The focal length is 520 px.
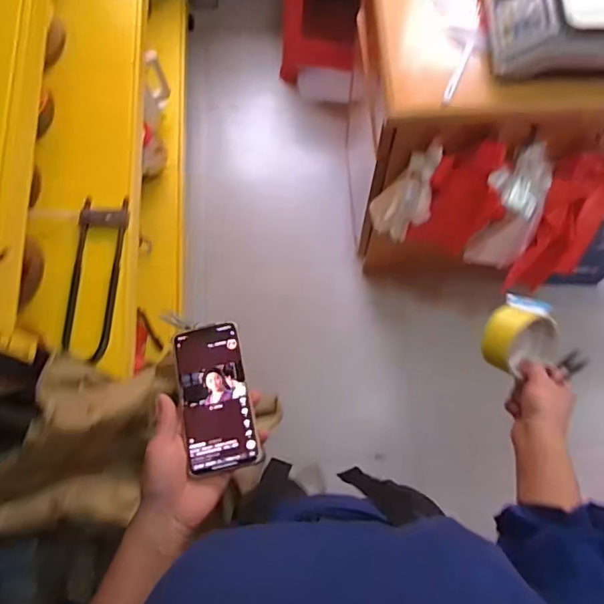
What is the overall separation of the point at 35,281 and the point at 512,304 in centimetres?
87.4

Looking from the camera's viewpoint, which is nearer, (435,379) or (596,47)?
(596,47)

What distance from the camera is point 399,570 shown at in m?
0.430

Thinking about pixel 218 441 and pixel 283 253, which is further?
pixel 283 253

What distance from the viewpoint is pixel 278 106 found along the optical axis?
1.983 m

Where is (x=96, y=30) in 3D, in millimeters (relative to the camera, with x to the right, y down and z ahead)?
(-479, -633, 1207)

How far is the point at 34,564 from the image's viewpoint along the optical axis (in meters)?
0.919

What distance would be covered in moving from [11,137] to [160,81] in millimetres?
1067

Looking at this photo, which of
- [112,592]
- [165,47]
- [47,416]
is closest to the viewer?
[112,592]

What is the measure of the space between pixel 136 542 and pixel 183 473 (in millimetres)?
71

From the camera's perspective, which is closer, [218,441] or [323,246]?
[218,441]

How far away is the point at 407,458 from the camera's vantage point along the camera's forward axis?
58.45 inches

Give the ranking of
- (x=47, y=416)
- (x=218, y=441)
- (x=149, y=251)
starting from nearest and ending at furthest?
(x=218, y=441) < (x=47, y=416) < (x=149, y=251)

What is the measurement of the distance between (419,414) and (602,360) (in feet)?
2.155

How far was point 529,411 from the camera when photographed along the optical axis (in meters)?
0.602

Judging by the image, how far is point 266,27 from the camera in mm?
2418

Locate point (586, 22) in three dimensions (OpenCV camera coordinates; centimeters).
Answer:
(44.4, -43.6, 80.8)

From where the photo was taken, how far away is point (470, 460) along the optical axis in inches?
55.90

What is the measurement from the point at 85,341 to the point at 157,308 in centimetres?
48.5

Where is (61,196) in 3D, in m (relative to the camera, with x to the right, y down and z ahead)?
(-0.522, -0.229, 1.122)

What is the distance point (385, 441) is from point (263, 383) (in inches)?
16.13

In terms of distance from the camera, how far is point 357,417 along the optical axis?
1580 mm

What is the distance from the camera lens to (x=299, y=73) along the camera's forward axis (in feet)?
6.273
